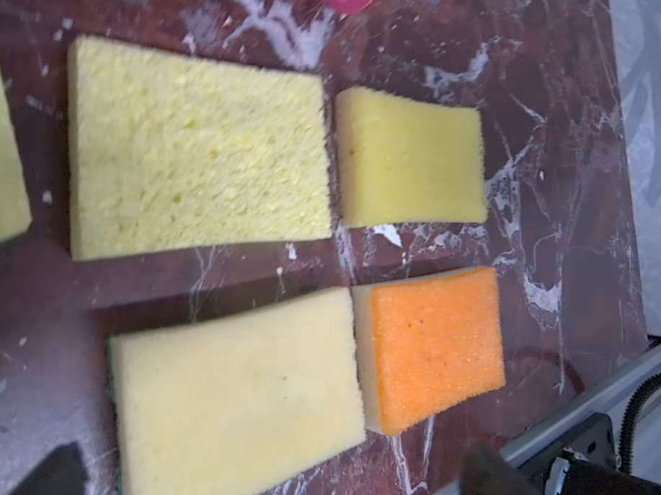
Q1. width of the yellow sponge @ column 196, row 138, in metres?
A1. 0.074 m

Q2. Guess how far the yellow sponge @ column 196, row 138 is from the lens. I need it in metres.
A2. 0.203 m

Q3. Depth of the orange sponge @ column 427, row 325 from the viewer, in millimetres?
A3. 273 mm

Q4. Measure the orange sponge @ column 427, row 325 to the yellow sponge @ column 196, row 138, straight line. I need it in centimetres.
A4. 16.6 cm

